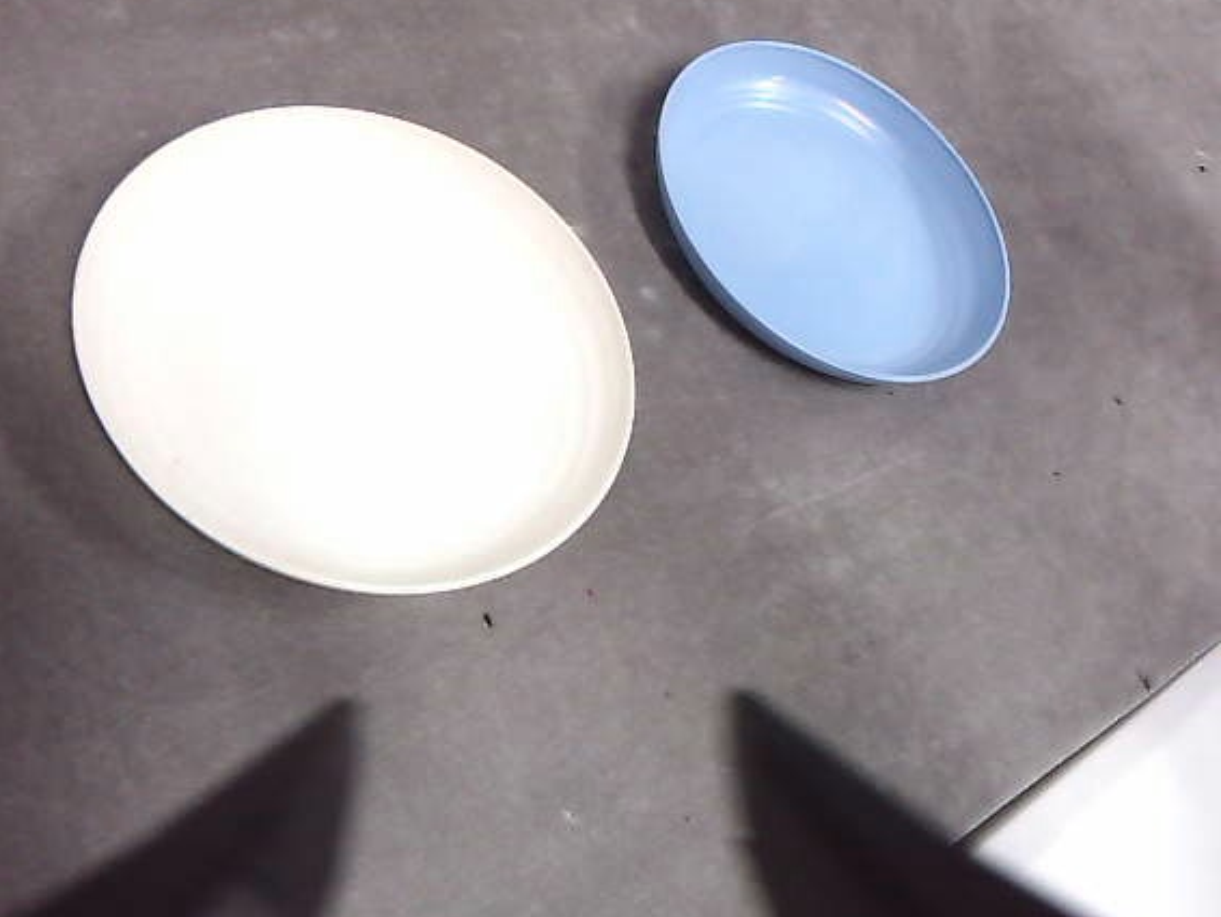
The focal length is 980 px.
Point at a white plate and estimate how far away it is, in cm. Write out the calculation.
Location: (354, 344)
Edge pixels: (93, 221), (614, 481)
Apparent span = √((614 − 93)² + (481 − 221)²) = 582 px
True span ≈ 20.1 cm
Distance = focal length × true span / apparent span = 980 × 20.1 / 582 = 33.8 cm
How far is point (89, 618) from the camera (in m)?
0.30
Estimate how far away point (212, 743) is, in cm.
30.4
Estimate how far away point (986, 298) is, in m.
0.50
